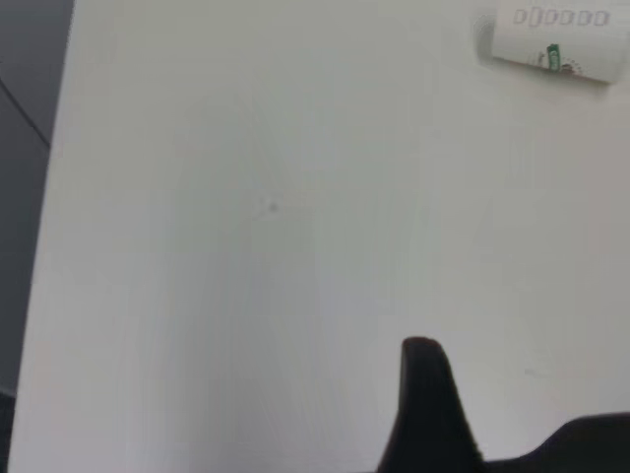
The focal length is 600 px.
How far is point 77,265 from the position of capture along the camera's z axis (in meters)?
0.552

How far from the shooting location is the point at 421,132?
0.589 m

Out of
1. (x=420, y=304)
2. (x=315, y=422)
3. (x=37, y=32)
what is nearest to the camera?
(x=315, y=422)

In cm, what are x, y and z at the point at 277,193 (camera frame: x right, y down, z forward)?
(-4.2, -4.8, 57.1)

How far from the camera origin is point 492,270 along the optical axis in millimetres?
528

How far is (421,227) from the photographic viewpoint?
0.549 m

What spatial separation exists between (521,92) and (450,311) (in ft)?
0.797

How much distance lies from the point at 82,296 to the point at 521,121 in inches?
17.36

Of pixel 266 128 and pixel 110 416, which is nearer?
pixel 110 416

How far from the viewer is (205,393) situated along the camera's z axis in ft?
1.634

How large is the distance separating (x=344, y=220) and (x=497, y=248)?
13.9cm

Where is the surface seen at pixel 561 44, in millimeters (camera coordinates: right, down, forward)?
(214, -177, 543)

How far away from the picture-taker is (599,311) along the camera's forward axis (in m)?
0.508

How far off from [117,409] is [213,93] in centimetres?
32.2

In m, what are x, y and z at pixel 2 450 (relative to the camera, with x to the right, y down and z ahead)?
(-0.728, 0.473, 1.386)

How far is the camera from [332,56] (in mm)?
634

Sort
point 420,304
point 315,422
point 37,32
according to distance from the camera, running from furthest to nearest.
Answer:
point 37,32 > point 420,304 > point 315,422

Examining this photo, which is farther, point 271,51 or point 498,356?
point 271,51

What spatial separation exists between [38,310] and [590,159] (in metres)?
0.519

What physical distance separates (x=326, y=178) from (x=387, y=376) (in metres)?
0.195

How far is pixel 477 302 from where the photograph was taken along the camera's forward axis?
1.697 feet

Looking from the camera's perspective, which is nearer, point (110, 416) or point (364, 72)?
point (110, 416)

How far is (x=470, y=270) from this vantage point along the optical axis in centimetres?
52.9
